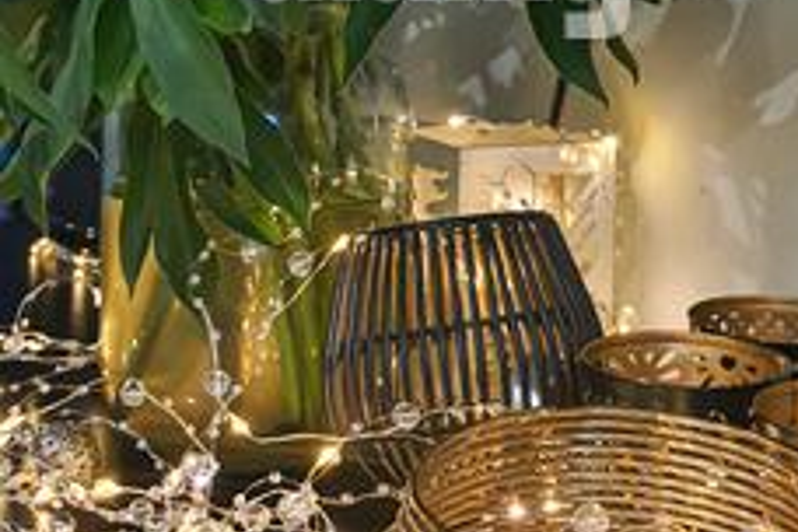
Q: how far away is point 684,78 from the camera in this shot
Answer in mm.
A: 1162 mm
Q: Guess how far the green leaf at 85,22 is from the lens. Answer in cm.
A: 76.8 cm
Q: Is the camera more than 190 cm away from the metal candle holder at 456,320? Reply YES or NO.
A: NO
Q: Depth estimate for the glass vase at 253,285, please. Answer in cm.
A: 101.7 cm
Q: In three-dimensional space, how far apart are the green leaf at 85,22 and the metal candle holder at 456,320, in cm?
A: 25.7 cm
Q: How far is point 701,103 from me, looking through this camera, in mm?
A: 1145 mm
